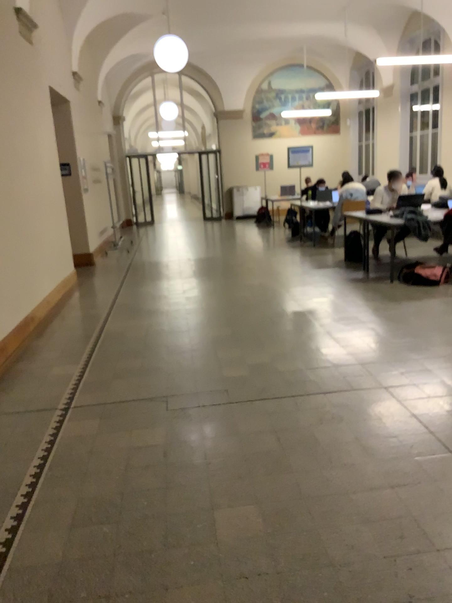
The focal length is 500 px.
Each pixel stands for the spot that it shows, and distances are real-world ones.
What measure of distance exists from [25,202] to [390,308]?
3.62 metres

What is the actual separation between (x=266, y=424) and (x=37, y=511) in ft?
4.05

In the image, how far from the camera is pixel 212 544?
1.95 m

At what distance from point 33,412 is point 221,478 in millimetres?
1455

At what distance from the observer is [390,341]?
3879 mm

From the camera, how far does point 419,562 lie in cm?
178

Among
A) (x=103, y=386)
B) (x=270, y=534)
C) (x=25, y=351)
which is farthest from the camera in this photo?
(x=25, y=351)

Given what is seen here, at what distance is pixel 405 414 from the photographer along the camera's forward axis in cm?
279

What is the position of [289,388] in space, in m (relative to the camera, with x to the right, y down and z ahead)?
(0.41, 0.60, 3.23)

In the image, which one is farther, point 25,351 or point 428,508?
point 25,351

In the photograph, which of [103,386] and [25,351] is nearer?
[103,386]

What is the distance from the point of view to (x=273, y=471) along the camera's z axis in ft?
7.80

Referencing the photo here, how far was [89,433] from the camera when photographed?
9.39 feet

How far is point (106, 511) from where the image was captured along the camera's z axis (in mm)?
2182

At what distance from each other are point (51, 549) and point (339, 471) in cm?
127

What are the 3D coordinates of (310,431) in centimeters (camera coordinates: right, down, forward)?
(46, 73, 270)

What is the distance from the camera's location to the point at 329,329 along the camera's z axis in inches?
168

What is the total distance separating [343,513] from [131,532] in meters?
0.86

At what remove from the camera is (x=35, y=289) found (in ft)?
16.0

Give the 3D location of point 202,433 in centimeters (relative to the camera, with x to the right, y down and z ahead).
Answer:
(-12, 76, 277)

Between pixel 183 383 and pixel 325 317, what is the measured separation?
169 cm

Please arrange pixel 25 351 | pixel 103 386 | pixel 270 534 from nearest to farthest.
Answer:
pixel 270 534 < pixel 103 386 < pixel 25 351

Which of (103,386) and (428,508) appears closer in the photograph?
(428,508)
